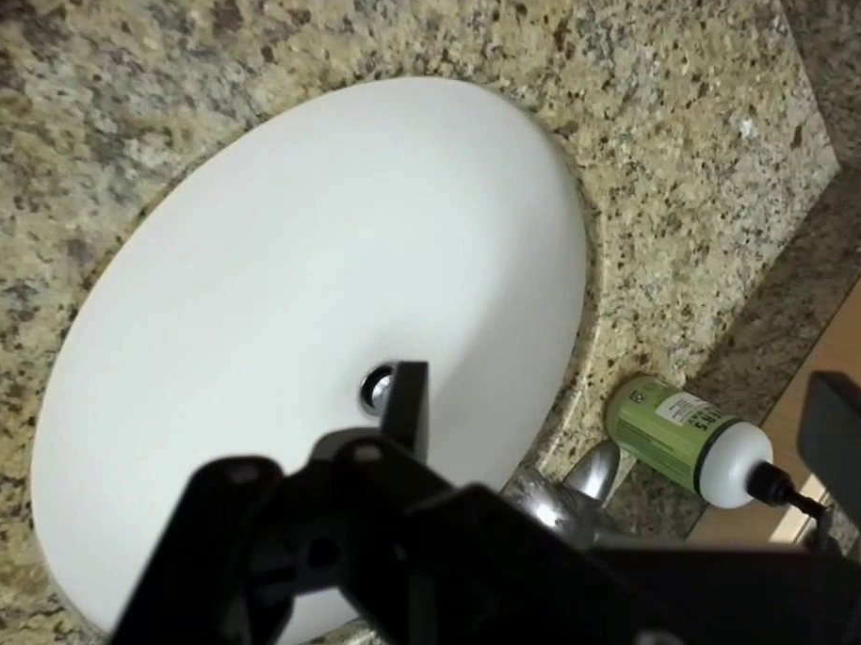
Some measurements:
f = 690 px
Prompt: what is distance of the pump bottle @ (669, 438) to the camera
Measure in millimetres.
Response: It's roughly 541 millimetres from the lens.

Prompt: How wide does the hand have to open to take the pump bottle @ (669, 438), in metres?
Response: Probably around 0.068 metres.

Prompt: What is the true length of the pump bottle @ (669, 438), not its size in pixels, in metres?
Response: Around 0.181 metres, longest side.

